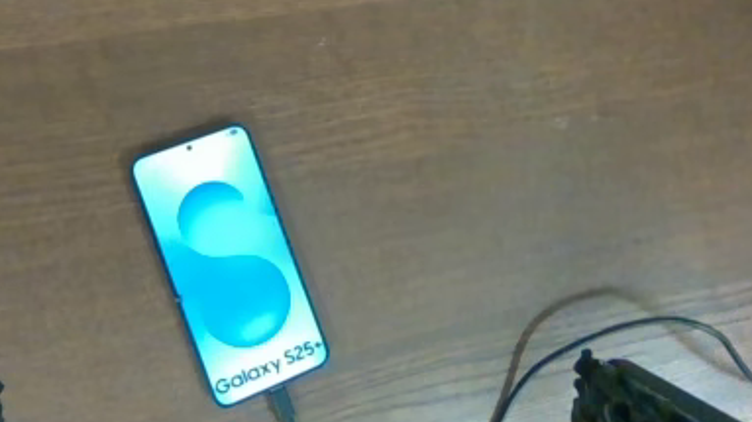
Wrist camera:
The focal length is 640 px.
If a marble started at the phone and rolled straight toward the left edge of the photo, would it cross the photo's centre line?

no

With x growing to the right, is centre_x minus the phone's x greater than zero?

yes

